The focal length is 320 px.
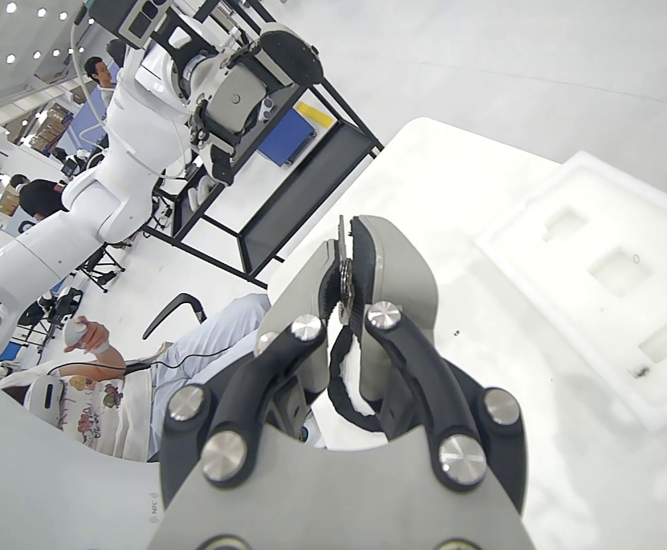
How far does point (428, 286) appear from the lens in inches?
3.79

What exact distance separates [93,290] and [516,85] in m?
5.875

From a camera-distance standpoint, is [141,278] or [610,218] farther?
[141,278]

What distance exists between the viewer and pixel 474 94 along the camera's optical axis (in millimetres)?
1493

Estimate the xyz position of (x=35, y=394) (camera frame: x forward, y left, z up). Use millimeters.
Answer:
(766, 693, -280)

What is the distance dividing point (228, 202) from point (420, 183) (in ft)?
8.519

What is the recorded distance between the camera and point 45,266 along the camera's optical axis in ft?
1.652

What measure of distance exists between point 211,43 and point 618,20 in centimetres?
183.2

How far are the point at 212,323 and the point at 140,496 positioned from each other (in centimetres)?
65.9

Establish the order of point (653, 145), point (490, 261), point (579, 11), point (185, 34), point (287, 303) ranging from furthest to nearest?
point (579, 11) > point (653, 145) > point (490, 261) > point (185, 34) > point (287, 303)

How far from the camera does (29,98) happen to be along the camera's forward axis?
499.5 cm

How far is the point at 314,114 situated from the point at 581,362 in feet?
8.256

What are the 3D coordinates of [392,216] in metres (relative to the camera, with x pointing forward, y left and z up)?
(0.665, -0.124, 0.128)

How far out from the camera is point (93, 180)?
20.26 inches

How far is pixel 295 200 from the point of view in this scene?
1.396 m

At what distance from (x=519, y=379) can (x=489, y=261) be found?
178mm

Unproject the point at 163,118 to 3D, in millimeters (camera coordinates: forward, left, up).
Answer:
(409, 228, 207)

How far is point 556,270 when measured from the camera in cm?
38.6

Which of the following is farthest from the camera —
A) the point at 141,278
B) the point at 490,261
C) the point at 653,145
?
the point at 141,278

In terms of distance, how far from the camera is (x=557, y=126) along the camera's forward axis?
113.0cm

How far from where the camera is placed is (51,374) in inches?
33.44

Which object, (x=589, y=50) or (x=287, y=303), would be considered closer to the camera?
(x=287, y=303)

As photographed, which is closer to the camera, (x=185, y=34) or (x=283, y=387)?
(x=283, y=387)
